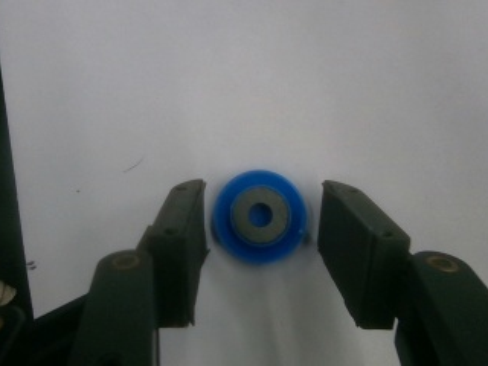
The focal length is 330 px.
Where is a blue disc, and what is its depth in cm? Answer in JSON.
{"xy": [261, 238], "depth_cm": 10.3}
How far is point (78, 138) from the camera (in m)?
0.117
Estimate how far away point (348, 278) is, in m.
0.077
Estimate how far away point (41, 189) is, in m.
0.115
